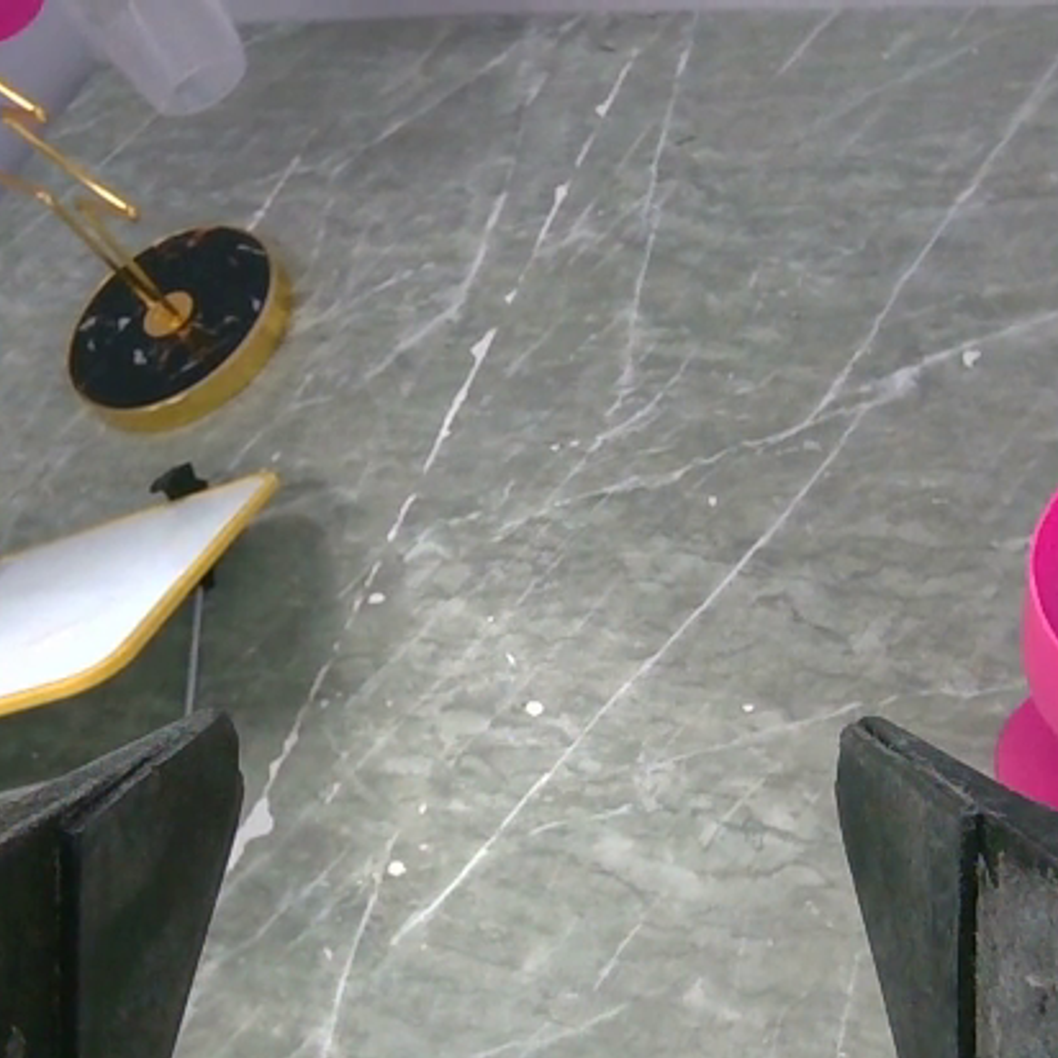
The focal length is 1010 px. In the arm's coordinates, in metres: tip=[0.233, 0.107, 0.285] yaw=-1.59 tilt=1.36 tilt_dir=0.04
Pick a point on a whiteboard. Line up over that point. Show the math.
Whiteboard: pixel (6, 635)
Spot straight below the gripper: (783, 969)
Error right in the picture: about -0.314 m
Error up in the picture: about 0.137 m
Picture right, in the arm's axes = (cos(yaw), sin(yaw)) = (cos(-1.59), sin(-1.59)) = (-0.019, -1.000)
Picture up, in the arm's axes = (-sin(yaw), cos(yaw)) = (1.000, -0.019)
Move = error right * picture right + error up * picture up = -0.314 * (-0.019, -1.000) + 0.137 * (1.000, -0.019) = (0.143, 0.311) m
Goal = tip + move = (0.233, 0.107) + (0.143, 0.311) = (0.376, 0.418) m
Length of the move = sqrt(0.143^2 + 0.311^2) = 0.342 m
Already lined up (within 0.02 m)? 0.342 >= 0.02, so no
